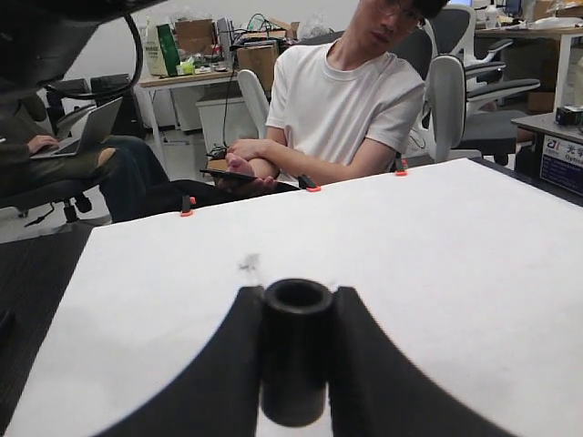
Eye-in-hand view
I need to know: is point (233,280) over 59 centimeters from the camera? Answer in JSON. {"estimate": false}
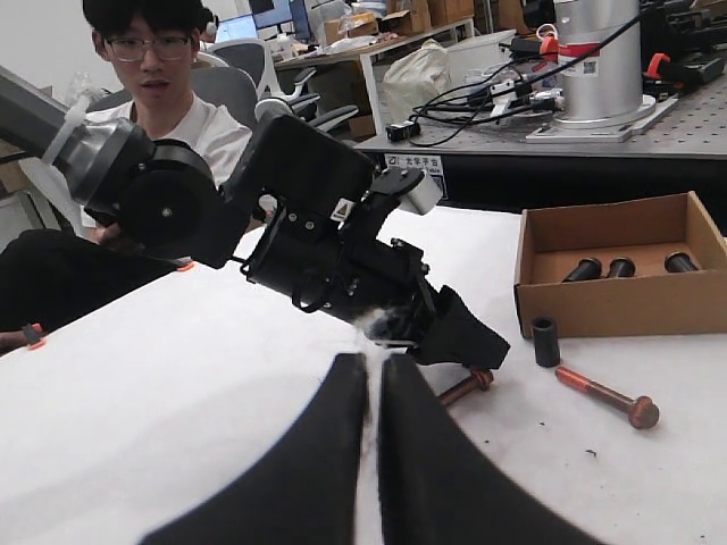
I need to know: is point (625,287) over 63 centimeters from the camera? Answer in JSON. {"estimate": false}
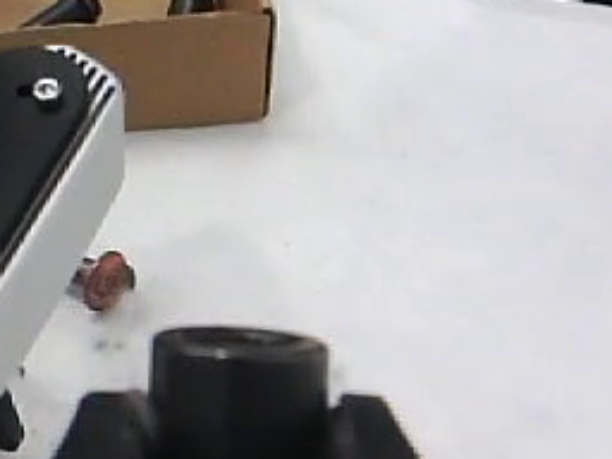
I need to know: is point (431,199) over 110 centimeters from the camera? Answer in JSON. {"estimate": false}
